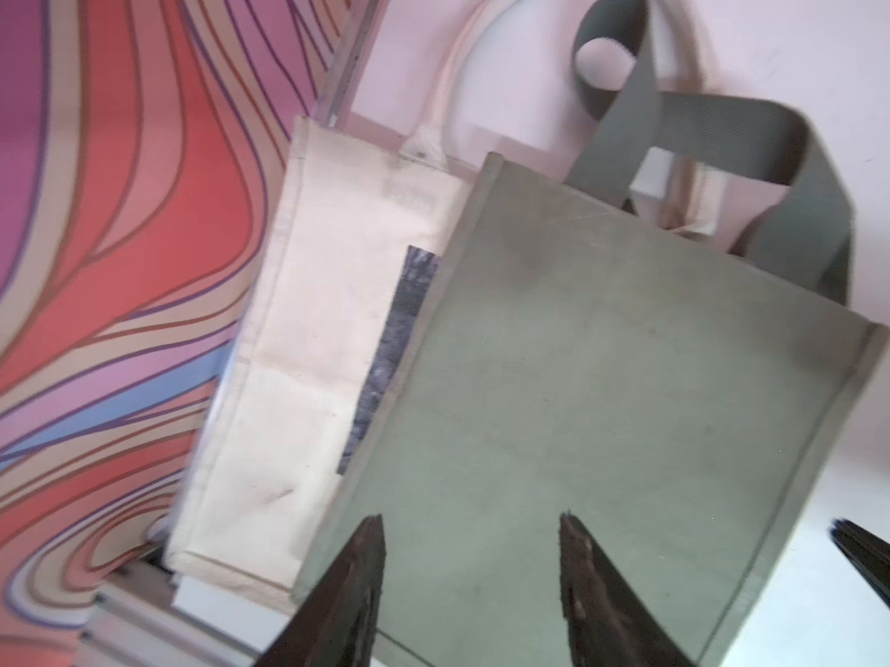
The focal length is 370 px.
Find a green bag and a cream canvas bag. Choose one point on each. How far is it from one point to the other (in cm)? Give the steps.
Green bag: pixel (596, 375), depth ≈ 24.0 cm
Cream canvas bag: pixel (324, 347), depth ≈ 27.6 cm
Offset across the image ≈ 18.9 cm
Depth offset = 27.6 - 24.0 = 3.6 cm
Distance = sqrt(offset across the image^2 + depth offset^2) = sqrt(18.9^2 + 3.6^2) = 19.2 cm
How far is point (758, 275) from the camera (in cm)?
22.1
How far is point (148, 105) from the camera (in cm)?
20.5
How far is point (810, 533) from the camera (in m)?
0.257
